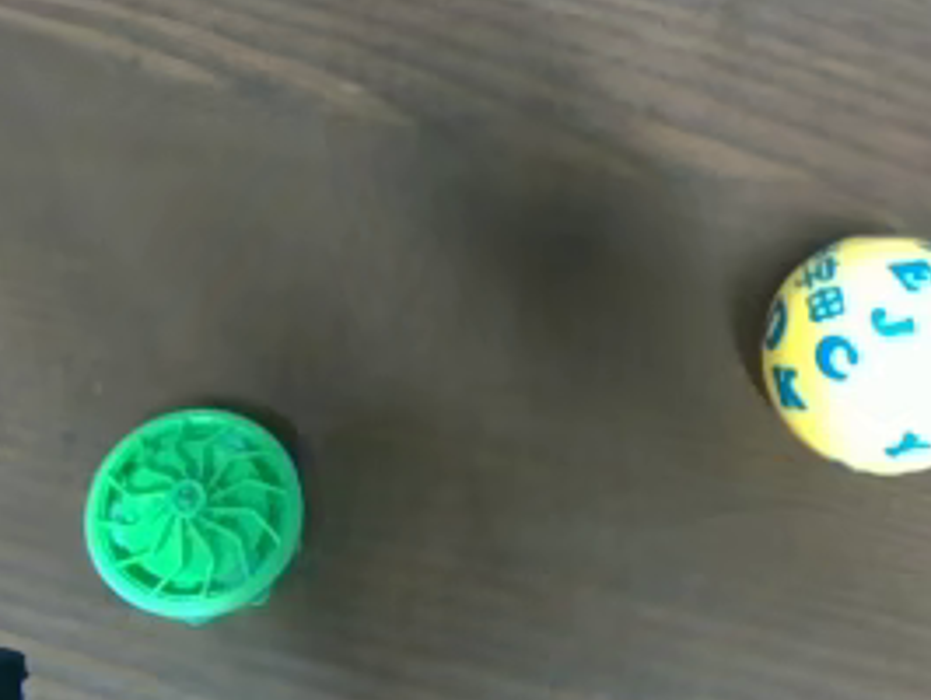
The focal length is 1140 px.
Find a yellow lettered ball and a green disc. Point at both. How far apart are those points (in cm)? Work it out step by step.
Yellow lettered ball: at (883, 355), depth ≈ 28.4 cm
Green disc: at (197, 512), depth ≈ 27.8 cm
Difference across the image ≈ 17.4 cm
Depth difference = 28.4 - 27.8 = 0.6 cm
Distance = sqrt(difference across the image^2 + depth difference^2) = sqrt(17.4^2 + 0.6^2) = 17.4 cm
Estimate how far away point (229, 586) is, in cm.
27.6
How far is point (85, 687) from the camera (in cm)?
28.3
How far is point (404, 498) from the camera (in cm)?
31.3
